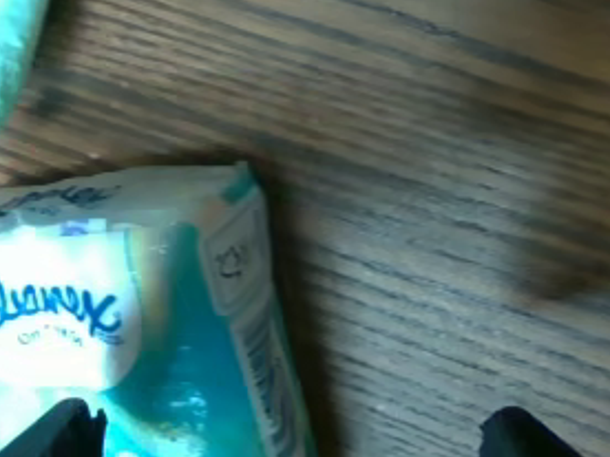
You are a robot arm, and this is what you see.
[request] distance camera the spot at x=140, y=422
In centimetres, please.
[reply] Around 10.5 cm.
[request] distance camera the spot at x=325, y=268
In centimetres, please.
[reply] Around 11.8 cm.
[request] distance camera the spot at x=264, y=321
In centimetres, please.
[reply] Around 11.1 cm.
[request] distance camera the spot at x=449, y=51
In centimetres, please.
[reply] Around 9.6 cm.
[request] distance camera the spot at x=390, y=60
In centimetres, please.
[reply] Around 9.9 cm.
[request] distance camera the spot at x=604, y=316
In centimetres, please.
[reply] Around 10.7 cm.
